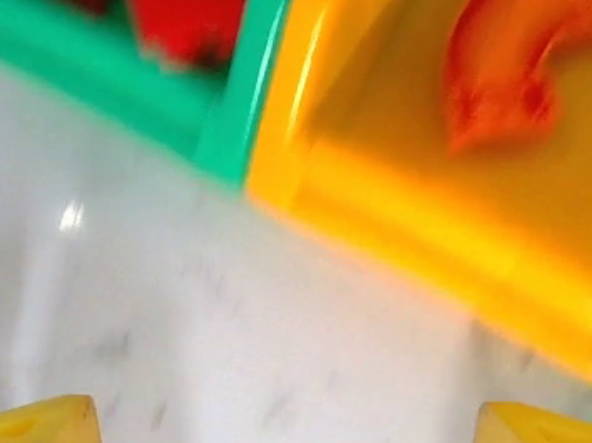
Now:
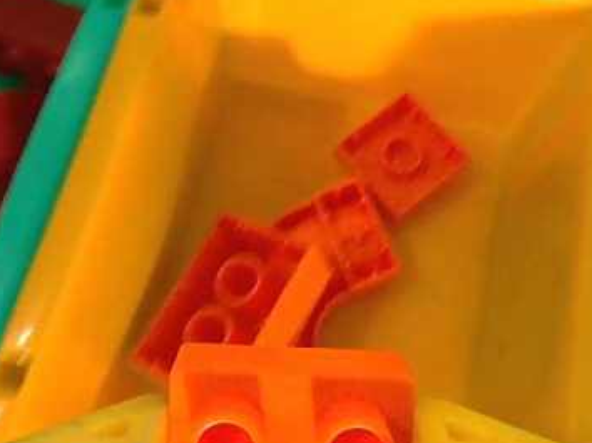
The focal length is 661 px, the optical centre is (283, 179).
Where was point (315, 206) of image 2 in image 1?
out of view
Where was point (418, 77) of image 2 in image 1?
out of view
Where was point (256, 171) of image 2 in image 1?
out of view
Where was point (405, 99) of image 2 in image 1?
out of view
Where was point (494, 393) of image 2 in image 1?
out of view
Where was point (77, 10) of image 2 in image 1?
out of view
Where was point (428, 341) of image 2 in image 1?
out of view
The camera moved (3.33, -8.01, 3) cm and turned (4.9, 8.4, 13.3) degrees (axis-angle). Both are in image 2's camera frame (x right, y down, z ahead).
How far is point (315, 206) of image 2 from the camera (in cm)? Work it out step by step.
Match in image 1: out of view, so can't triangulate
Estimated depth ≈ 20.4 cm
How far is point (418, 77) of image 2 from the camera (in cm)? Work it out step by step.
Match in image 1: out of view, so can't triangulate
Estimated depth ≈ 20.6 cm
